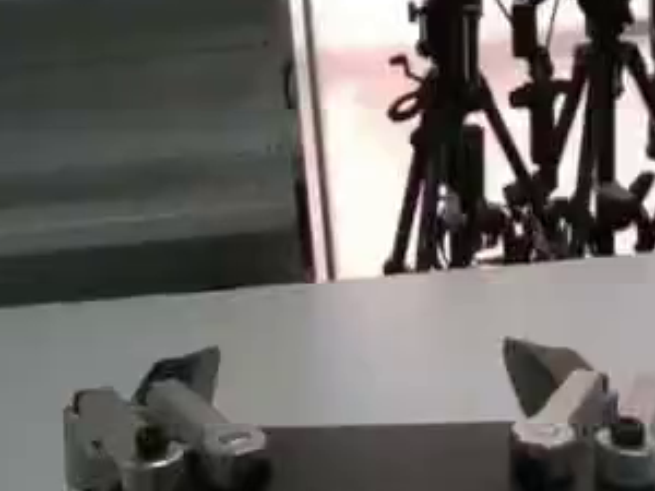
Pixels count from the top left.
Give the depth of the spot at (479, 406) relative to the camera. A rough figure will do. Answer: 39 cm.
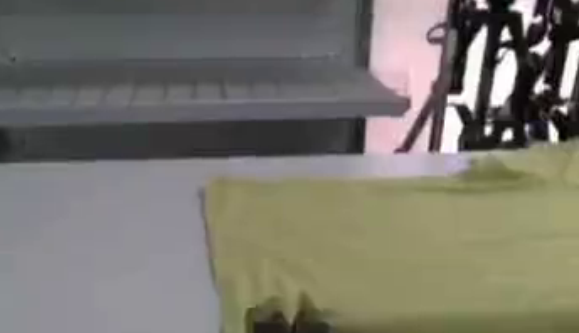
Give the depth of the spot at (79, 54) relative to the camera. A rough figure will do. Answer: 131 cm.
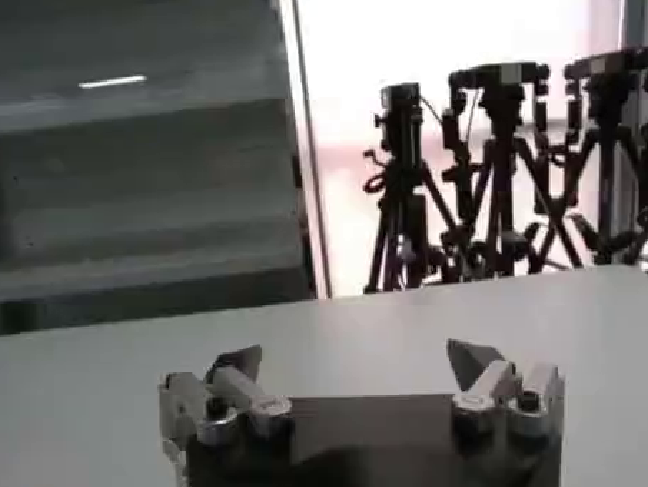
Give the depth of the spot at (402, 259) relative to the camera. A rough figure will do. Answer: 112 cm.
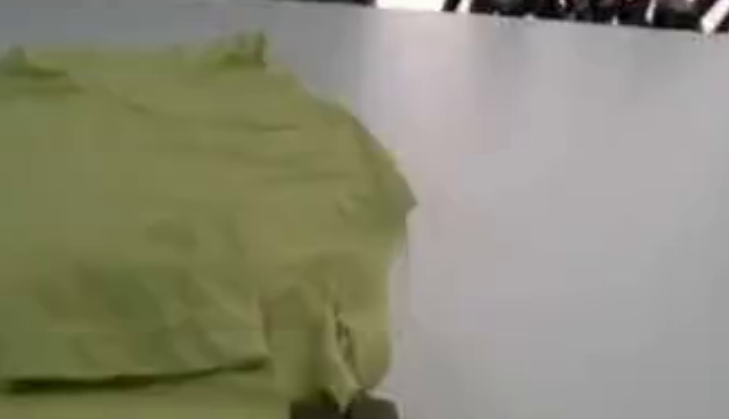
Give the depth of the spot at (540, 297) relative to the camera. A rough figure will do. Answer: 31 cm.
